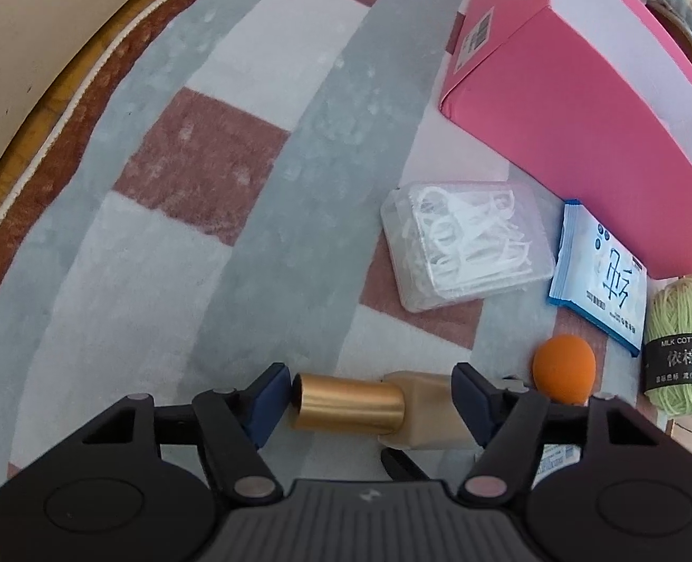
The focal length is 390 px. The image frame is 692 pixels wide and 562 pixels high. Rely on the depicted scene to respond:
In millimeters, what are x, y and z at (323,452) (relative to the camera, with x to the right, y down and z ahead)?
(-11, 77, 165)

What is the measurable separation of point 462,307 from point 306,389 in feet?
0.350

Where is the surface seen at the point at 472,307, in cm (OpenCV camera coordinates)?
(7.0, 1.4, 20.9)

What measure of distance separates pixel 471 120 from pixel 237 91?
0.465 feet

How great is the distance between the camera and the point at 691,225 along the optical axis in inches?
8.04

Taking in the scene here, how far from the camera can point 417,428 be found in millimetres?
145

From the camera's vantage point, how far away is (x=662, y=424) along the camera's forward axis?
27.0cm

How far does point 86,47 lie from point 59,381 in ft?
0.584

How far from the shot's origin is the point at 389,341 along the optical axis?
0.613 feet

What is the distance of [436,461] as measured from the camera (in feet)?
0.602

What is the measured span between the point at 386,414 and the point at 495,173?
17.2cm

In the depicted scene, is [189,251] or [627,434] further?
[189,251]

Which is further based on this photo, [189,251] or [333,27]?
[333,27]

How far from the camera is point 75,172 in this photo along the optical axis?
0.481ft

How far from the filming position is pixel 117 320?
145 mm

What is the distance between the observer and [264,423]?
0.374ft

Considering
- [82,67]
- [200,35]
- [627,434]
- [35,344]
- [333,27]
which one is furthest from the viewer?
[333,27]

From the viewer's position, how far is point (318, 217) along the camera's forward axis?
0.186m

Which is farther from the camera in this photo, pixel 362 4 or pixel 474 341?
pixel 362 4

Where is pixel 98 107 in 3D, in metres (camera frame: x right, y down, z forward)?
(-0.126, -0.087, 0.155)

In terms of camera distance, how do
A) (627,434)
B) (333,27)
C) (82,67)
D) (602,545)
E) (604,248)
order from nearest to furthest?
(602,545) < (627,434) < (82,67) < (333,27) < (604,248)

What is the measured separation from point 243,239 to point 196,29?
13.4 centimetres
